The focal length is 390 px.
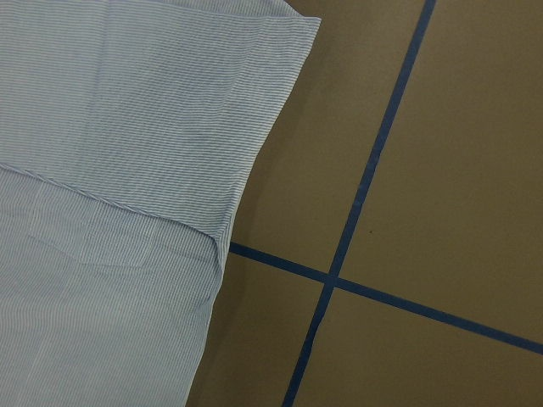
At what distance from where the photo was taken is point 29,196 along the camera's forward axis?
36.2 centimetres

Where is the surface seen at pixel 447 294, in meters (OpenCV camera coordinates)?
(0.171, 0.090, 0.383)

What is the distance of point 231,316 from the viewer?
1.237 feet

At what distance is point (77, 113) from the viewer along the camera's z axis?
1.201ft

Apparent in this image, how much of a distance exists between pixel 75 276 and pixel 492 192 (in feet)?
1.330

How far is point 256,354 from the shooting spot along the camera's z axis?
379mm

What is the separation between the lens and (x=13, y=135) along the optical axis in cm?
36.3

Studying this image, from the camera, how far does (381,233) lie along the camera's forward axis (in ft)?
1.246

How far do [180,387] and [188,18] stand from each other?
1.147 ft

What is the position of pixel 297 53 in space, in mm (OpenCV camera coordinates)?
(23, -138, 364)

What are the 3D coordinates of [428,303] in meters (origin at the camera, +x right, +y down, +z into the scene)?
(0.152, 0.099, 0.383)

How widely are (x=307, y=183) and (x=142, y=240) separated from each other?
16.5 centimetres

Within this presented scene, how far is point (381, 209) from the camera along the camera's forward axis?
14.92 inches

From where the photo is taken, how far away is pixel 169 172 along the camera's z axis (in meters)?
0.368

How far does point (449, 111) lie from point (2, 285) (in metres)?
0.450

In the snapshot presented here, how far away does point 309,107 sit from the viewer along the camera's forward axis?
0.374m

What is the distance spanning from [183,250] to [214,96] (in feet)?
0.487

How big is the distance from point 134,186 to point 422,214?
276 mm
